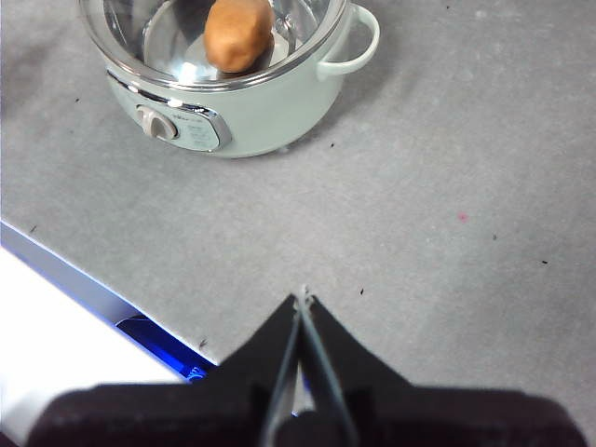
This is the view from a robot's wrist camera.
Input: What's the 3D distance the pot located at x=261, y=108 to the orange-brown potato located at x=240, y=35? Round it.
Output: 8 cm.
Input: At what distance from the camera does the orange-brown potato located at x=240, y=35 appear? Round it.
Output: 39 cm.
Input: Between point x=189, y=92 and point x=318, y=61, how far is it? Round it.
Output: 11 cm.
